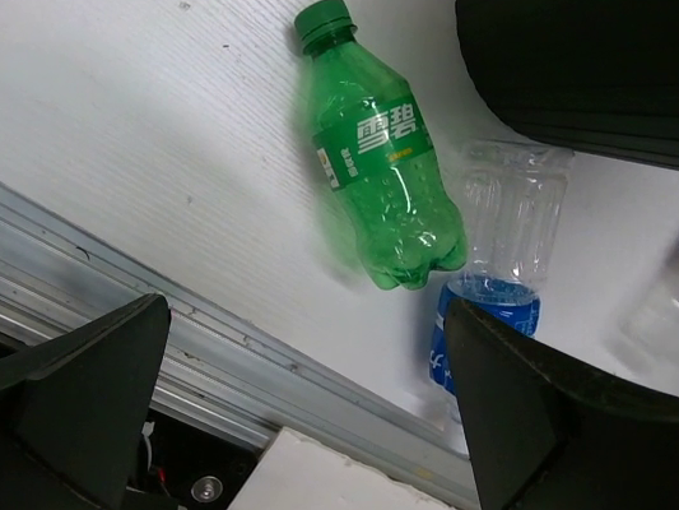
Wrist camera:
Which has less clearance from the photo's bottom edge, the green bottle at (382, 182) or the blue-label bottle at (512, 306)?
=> the blue-label bottle
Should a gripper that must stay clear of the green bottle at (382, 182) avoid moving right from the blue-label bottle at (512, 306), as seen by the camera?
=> no
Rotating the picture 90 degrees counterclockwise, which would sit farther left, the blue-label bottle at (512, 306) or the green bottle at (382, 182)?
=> the green bottle
